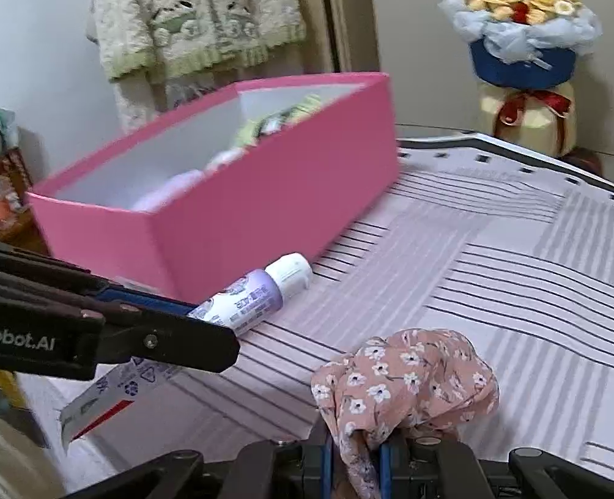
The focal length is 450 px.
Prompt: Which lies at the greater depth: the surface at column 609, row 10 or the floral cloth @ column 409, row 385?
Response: surface at column 609, row 10

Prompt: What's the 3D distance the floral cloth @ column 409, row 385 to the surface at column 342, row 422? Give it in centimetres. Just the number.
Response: 2.0

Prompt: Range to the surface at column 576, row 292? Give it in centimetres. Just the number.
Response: 27.6

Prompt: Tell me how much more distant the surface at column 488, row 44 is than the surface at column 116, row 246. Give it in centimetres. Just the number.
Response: 39.2

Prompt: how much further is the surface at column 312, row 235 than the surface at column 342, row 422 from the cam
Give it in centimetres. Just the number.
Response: 23.8

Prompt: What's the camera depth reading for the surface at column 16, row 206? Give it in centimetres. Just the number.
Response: 113.8

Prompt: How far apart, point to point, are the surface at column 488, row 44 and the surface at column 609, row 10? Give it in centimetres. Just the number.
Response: 34.6

